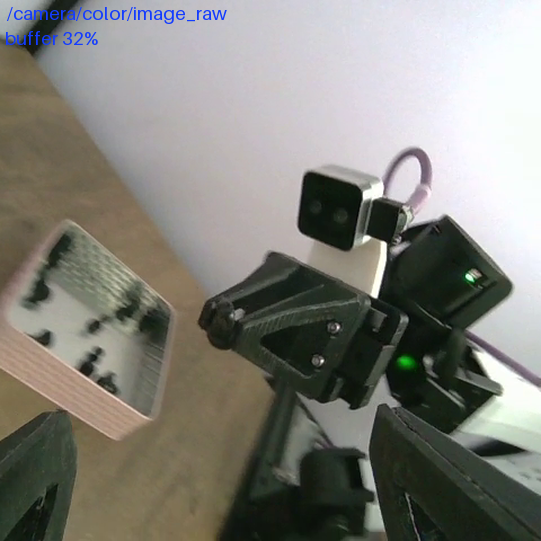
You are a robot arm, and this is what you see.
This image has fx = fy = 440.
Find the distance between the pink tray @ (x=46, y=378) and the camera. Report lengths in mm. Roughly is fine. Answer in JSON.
{"value_mm": 385}
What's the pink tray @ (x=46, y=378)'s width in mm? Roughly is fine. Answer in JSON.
{"value_mm": 184}
